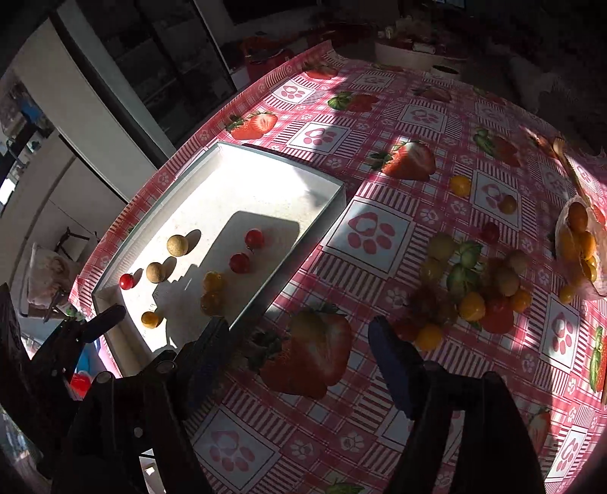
Operator: In this picture, how far from the camera is the spot at column 207, row 264? A rough figure will do.
Robot: 23 centimeters
Operator: Determine the distance from the yellow fruit near column 151, row 319 to the spot at column 207, row 264. A rough figure will do.
Robot: 9 centimeters
Operator: Estimate depth: the yellow fruit near column 151, row 319. A rough figure will do.
Robot: 21 centimeters
Operator: is the camera less than 8 centimeters away from the spot at column 247, row 332
Robot: no
Operator: Give me the direct distance from the spot at column 357, row 238 to the spot at column 348, row 69. A rough figure will do.
Robot: 47 centimeters
Operator: What's the distance from my viewpoint to the spot at column 357, row 238? A rough figure will do.
Robot: 21 centimeters
Operator: Estimate the camera's range to the spot at column 348, row 69. A rough figure will do.
Robot: 40 centimeters
